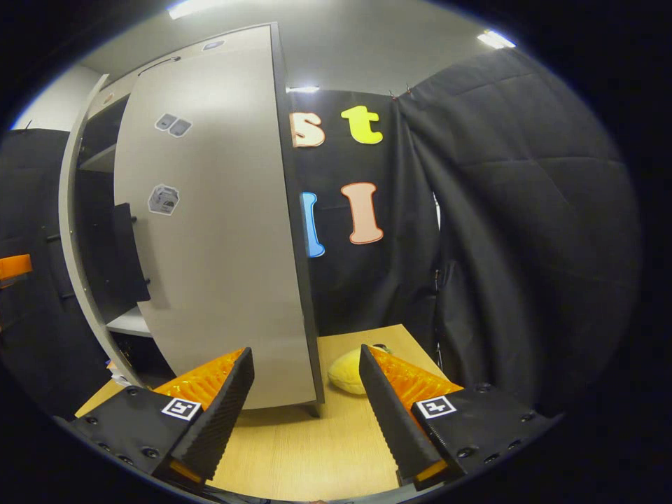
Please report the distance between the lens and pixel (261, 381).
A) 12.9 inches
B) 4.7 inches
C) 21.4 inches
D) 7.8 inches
A
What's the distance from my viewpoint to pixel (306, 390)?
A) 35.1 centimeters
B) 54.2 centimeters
A
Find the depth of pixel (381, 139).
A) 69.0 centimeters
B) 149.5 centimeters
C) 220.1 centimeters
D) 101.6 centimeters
D
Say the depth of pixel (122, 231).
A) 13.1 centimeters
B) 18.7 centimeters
B
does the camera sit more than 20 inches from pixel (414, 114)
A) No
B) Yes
B
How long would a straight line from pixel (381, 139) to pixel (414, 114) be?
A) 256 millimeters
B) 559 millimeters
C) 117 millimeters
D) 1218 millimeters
A
